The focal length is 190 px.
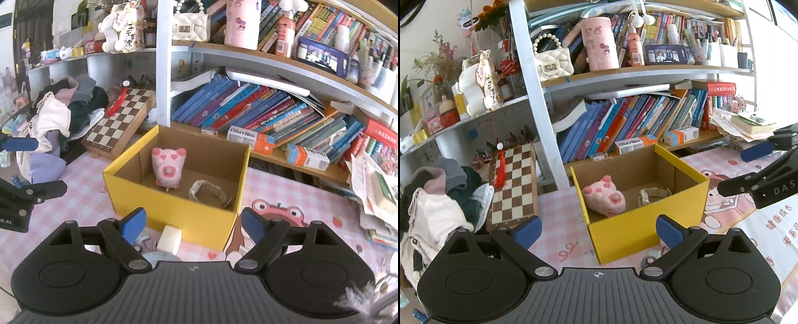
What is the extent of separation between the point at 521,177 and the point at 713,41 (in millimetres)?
804

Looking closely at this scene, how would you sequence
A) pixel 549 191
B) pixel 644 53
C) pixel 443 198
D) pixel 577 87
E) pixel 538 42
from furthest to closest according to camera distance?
pixel 577 87 → pixel 549 191 → pixel 644 53 → pixel 538 42 → pixel 443 198

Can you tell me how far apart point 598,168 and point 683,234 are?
38.2 cm

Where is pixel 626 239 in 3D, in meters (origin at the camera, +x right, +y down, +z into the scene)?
(0.046, 0.117, 0.307)

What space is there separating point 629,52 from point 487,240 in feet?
1.955

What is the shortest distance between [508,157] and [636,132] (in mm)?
446

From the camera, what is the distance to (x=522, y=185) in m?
0.473

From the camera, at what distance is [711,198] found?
16.62 inches

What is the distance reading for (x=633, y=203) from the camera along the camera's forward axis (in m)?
0.467

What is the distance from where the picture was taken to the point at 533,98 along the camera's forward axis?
447 millimetres

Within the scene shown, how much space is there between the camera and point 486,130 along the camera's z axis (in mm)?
717

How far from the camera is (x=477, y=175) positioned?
537mm

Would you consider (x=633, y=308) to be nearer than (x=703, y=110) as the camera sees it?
Yes

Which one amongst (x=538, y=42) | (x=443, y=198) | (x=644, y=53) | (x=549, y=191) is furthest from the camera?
(x=549, y=191)

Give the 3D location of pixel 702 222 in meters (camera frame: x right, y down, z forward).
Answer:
(0.232, 0.114, 0.363)

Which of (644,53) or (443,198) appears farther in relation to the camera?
(644,53)

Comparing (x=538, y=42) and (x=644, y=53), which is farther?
(x=644, y=53)

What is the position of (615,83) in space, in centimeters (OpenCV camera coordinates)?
(6.6, -36.7, 71.5)

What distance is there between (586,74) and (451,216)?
1.649 ft

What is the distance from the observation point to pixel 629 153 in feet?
1.564

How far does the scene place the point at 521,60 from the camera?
393 mm

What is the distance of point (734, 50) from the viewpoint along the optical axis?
0.477 metres

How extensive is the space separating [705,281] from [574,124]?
23.63 inches
